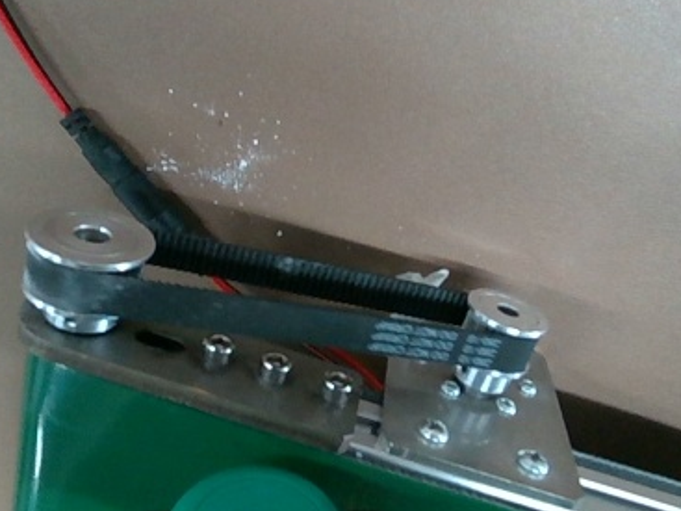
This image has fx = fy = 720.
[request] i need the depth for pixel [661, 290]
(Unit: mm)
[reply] approximately 212mm
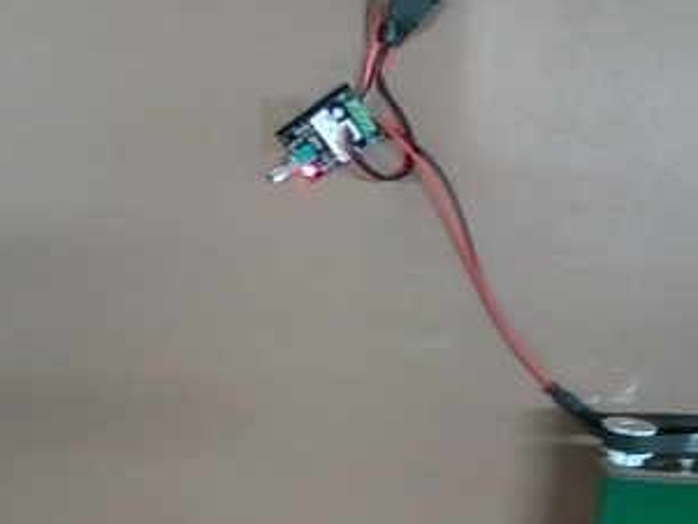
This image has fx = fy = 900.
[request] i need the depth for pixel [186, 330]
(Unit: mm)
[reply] approximately 523mm
